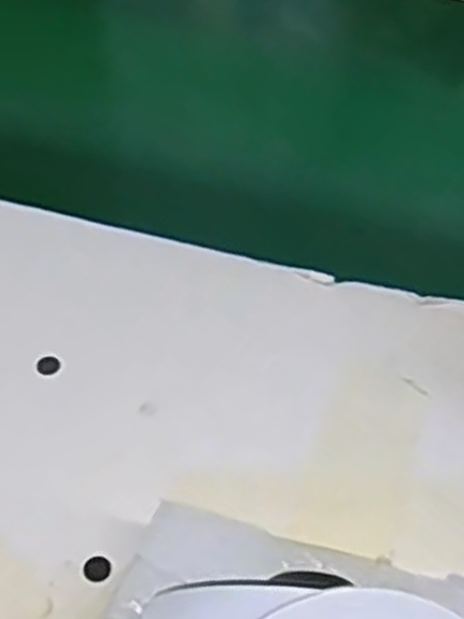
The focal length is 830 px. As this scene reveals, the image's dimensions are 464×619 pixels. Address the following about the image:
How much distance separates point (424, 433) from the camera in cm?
37.6

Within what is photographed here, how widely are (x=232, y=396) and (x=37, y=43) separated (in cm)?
77.2

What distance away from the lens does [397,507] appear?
0.349 metres

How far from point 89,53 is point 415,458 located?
33.85 inches

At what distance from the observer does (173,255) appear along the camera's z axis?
1.455 ft

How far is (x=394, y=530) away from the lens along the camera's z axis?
1.118 feet

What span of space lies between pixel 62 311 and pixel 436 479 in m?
0.199

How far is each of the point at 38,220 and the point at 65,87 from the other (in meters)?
0.680

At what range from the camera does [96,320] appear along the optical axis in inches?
16.56

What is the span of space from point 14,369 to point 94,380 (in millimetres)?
37

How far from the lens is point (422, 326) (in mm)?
417

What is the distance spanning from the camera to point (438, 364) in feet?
1.318

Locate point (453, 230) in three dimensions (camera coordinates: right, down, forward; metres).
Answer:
(0.383, -0.135, 1.410)

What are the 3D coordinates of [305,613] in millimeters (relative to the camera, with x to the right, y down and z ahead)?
(16, 67, 181)

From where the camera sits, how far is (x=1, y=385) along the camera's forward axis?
1.304 feet

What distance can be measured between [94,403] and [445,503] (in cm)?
16.5

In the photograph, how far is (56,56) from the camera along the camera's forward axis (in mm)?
1062

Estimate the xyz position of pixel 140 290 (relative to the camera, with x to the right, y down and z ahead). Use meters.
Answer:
(-0.046, -0.010, 0.431)
